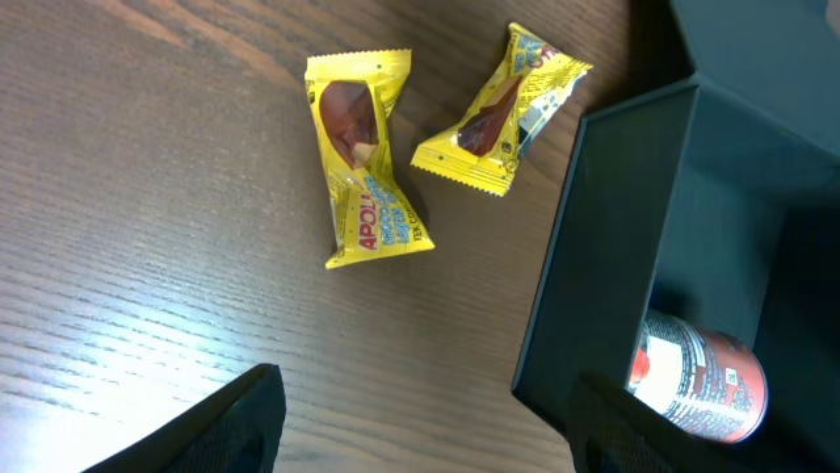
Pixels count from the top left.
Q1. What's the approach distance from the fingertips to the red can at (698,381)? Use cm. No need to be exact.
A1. 9

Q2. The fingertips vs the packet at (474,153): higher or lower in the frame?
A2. lower

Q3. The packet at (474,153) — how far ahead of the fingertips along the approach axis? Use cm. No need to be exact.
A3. 15

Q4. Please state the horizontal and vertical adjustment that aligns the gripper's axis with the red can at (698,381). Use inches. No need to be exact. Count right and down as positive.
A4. (6, 4)

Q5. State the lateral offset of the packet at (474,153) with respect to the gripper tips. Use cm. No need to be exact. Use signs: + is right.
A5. 3

